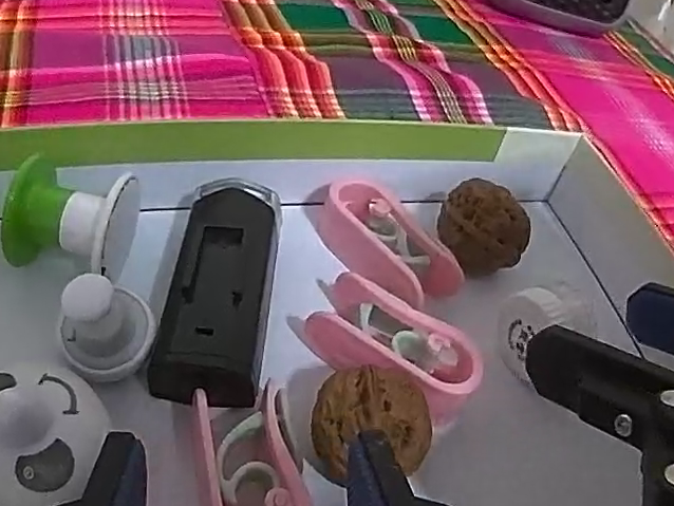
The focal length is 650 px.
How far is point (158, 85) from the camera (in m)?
0.257
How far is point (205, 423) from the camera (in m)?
0.145
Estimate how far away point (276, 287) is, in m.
0.191
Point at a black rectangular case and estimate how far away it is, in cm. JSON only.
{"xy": [217, 296], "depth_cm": 16.1}
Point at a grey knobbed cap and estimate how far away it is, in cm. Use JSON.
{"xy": [104, 325], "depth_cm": 15.2}
